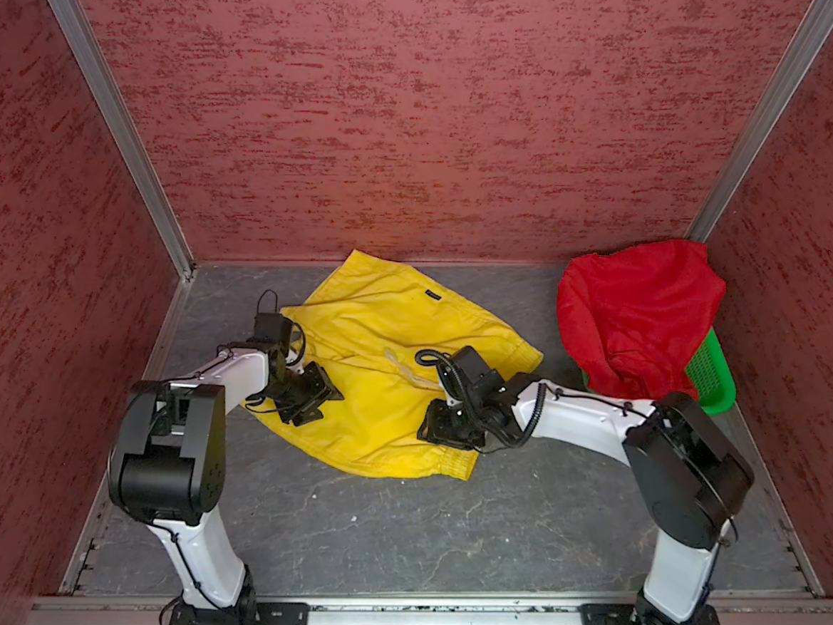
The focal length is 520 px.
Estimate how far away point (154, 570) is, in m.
0.807
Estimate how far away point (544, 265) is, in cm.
128.0
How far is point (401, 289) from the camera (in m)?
1.181
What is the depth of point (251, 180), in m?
1.090
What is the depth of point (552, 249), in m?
1.230
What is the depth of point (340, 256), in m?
1.249
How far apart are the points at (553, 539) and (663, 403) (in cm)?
41.7
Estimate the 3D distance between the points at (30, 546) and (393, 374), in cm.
62.8
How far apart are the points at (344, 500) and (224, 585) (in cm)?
28.5
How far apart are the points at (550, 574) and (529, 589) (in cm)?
4.2
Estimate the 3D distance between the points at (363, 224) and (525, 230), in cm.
37.5
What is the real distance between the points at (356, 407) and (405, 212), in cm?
44.9
